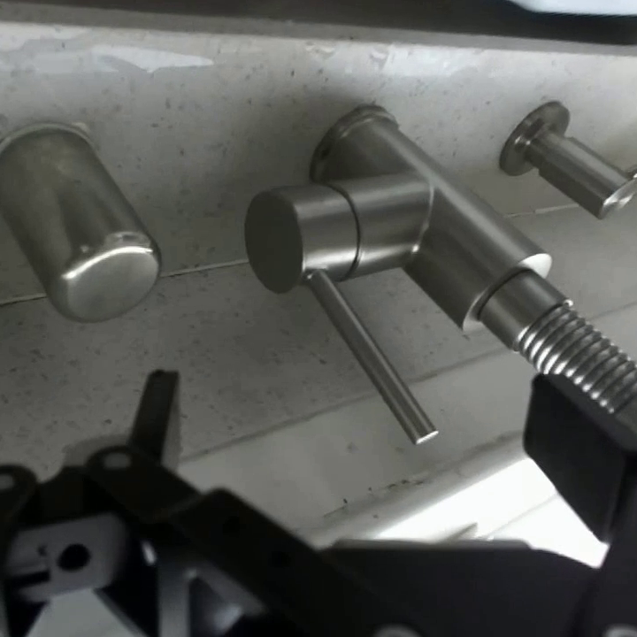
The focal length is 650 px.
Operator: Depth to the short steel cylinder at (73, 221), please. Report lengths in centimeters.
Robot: Depth: 21.5 centimeters.
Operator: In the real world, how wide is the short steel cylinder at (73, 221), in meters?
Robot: Just about 0.040 meters.
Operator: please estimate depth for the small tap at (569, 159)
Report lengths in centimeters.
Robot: Close to 40.1 centimeters.
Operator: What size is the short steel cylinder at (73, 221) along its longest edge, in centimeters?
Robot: close to 7.7 centimeters
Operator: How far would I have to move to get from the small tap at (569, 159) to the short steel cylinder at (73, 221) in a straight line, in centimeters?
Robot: Best guess: 32.7 centimeters.
